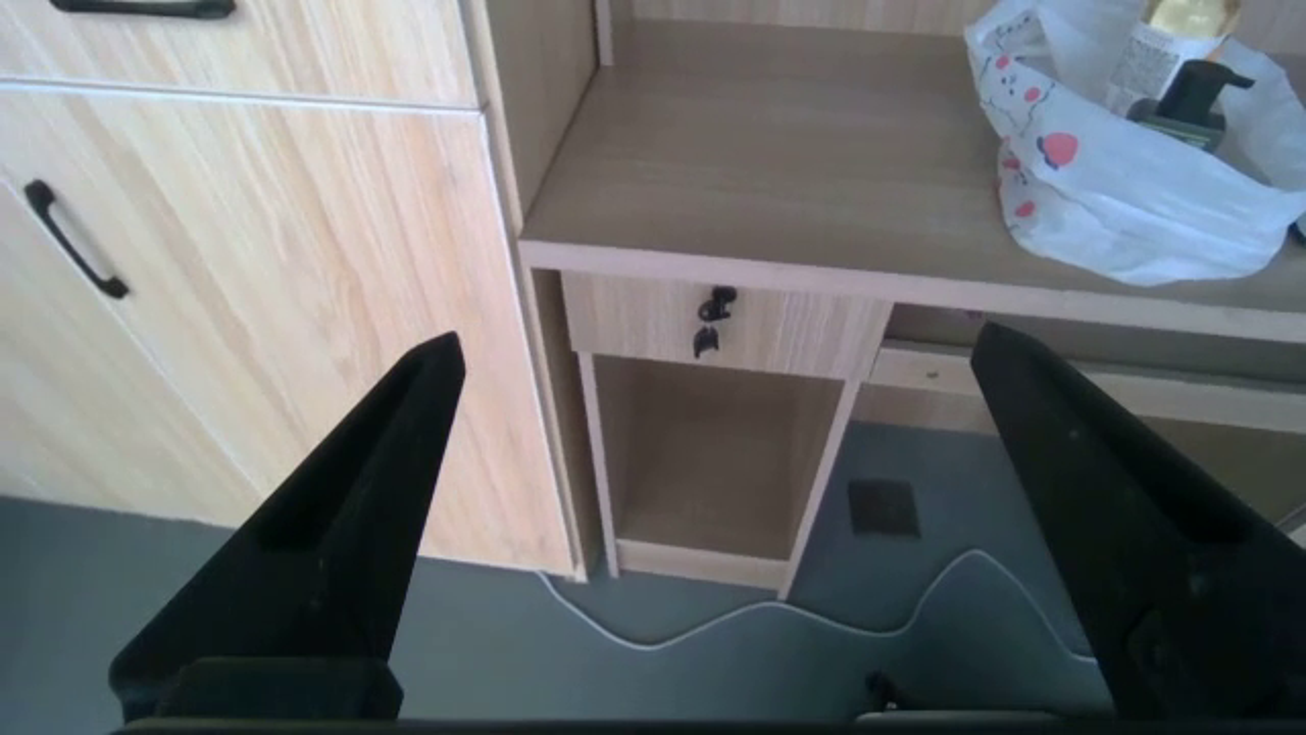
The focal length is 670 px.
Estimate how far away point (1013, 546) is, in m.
1.134
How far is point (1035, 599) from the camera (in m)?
1.081
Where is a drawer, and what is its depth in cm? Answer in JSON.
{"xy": [790, 333], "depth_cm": 62.2}
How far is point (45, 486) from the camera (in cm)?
103.4
